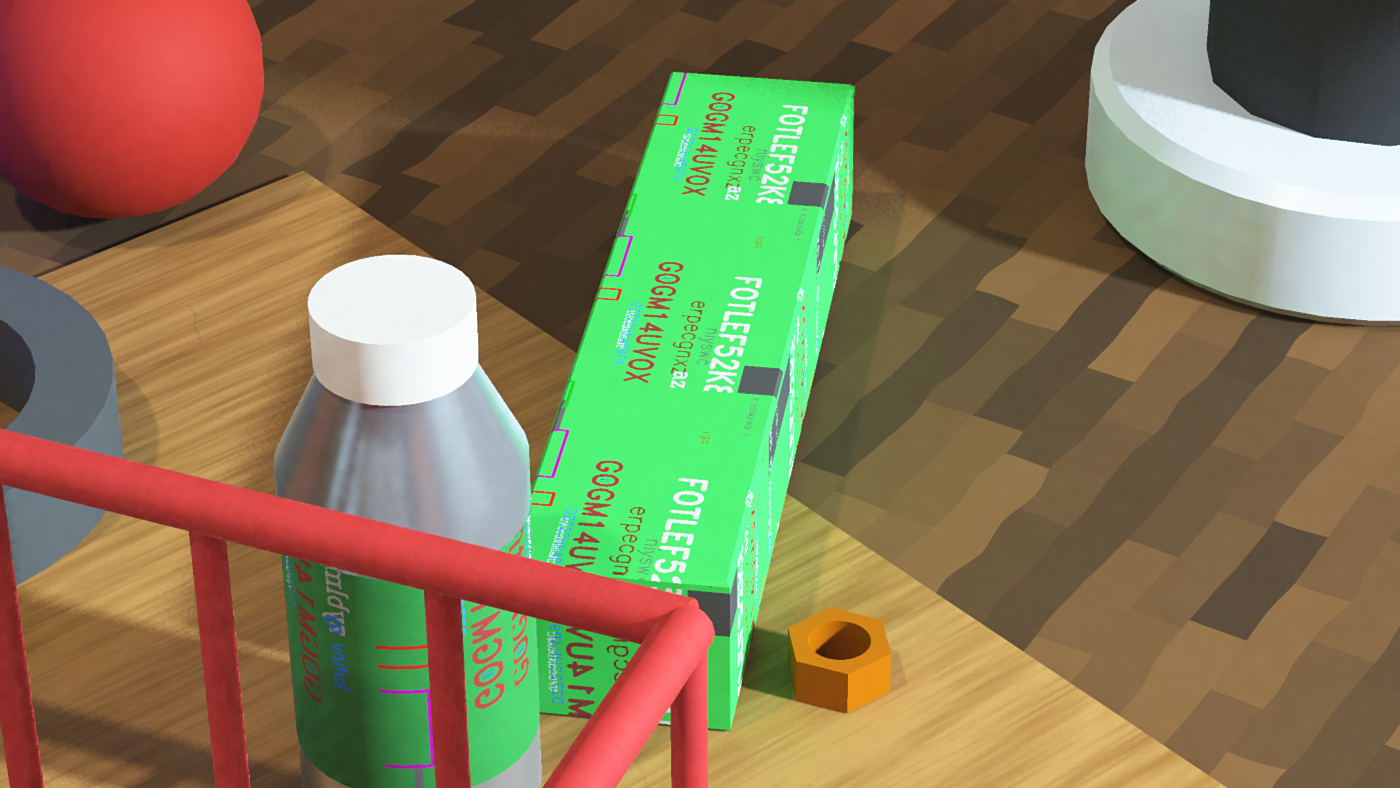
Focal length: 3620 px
**Quick one: depth of the bottle at pixel <418, 467>? Round it. Tell me briefly.**
In this image, the depth of the bottle at pixel <418, 467> is roughly 65 cm.

**Quick one: depth of pixel <551, 320>? Round it. Tell me briefly.**
In this image, the depth of pixel <551, 320> is roughly 85 cm.

**Quick one: depth of the nut at pixel <839, 660>? Round it. Tell me briefly.**
In this image, the depth of the nut at pixel <839, 660> is roughly 72 cm.

**Quick one: depth of pixel <359, 20>? Round it. Tell me briefly.**
In this image, the depth of pixel <359, 20> is roughly 98 cm.

